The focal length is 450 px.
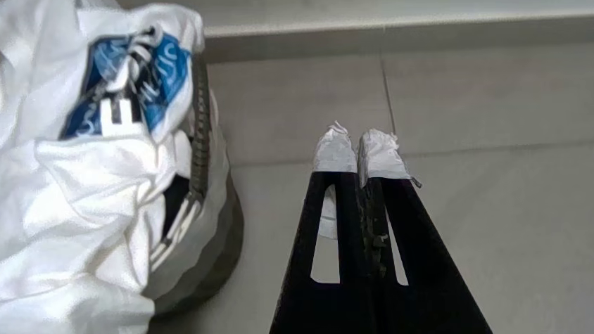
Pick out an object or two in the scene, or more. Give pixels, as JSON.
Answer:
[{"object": "basket", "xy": [210, 249]}]

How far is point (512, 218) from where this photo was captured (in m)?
0.746

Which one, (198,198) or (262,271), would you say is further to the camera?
(262,271)

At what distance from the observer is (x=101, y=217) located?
38.4 cm

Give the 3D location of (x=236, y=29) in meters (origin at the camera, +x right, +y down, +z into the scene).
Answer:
(-0.113, -0.262, 0.866)

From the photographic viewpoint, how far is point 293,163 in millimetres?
819

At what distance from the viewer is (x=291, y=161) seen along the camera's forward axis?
82.1cm

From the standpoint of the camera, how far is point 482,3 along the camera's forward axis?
0.829 metres

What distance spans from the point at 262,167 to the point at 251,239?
0.135 m

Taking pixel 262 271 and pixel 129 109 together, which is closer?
pixel 129 109

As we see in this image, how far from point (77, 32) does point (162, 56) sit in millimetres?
122

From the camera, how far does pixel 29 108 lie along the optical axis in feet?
1.507

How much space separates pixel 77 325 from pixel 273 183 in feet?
1.587

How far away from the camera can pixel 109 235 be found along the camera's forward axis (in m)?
0.371

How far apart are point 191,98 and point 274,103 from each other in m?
0.417

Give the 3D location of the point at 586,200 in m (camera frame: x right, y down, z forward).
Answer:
(0.497, 0.056, 0.751)

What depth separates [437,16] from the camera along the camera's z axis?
852mm
